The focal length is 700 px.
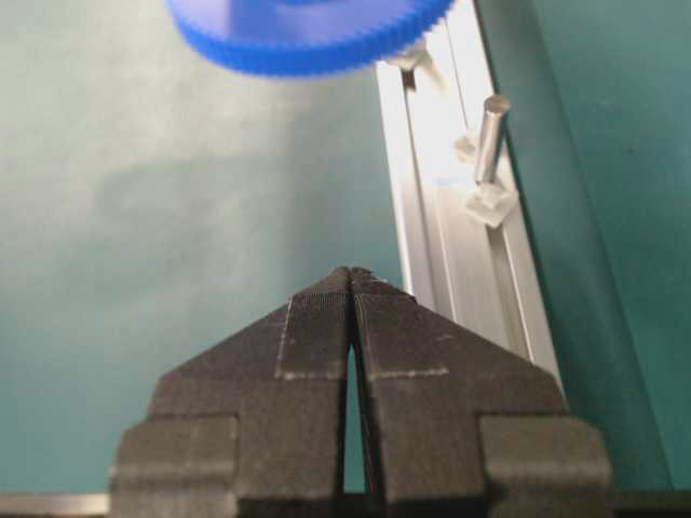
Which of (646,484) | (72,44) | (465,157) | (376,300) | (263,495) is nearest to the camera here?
(263,495)

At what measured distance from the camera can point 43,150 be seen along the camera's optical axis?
45.1 centimetres

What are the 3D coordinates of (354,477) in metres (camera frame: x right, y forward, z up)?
(0.006, 0.327, -0.097)

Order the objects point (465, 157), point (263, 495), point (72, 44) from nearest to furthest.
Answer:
point (263, 495)
point (465, 157)
point (72, 44)

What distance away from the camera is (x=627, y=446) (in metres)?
0.330

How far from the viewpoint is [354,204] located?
0.409 metres

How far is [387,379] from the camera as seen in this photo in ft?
0.327

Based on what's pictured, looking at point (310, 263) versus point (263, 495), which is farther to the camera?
point (310, 263)

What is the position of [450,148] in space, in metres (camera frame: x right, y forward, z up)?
(0.062, 0.395, 0.068)

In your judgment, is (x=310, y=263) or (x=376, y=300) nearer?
(x=376, y=300)

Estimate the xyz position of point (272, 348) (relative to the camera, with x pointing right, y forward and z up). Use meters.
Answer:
(-0.010, 0.104, -0.012)

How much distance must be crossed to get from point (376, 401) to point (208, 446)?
27 millimetres

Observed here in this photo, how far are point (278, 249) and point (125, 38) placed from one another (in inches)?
8.44

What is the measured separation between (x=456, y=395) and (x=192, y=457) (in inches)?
1.30

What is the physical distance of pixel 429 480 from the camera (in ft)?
0.260

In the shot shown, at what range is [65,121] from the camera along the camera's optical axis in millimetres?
462

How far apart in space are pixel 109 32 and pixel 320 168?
201 mm

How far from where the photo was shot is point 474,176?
377 millimetres

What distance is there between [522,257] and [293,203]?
136mm

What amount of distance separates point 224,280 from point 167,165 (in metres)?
0.093

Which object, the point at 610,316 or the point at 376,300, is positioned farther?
the point at 610,316

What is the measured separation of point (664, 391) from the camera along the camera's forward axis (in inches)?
13.43

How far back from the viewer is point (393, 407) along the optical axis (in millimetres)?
95
